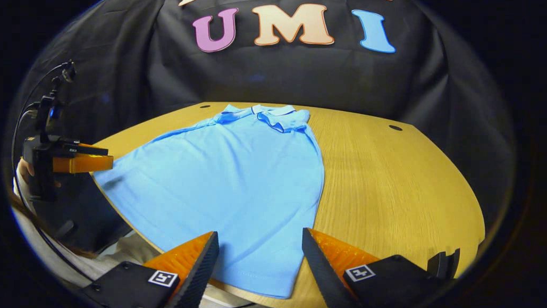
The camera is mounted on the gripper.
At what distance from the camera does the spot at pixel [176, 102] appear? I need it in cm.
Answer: about 89.9 cm
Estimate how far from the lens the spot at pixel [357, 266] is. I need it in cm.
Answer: about 7.3 cm
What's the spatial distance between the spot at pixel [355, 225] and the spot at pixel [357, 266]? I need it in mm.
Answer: about 90 mm
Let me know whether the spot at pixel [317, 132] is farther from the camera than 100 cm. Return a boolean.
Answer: false
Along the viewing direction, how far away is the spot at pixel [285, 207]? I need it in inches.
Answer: about 7.4 in
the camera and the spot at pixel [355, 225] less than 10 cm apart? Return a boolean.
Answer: false
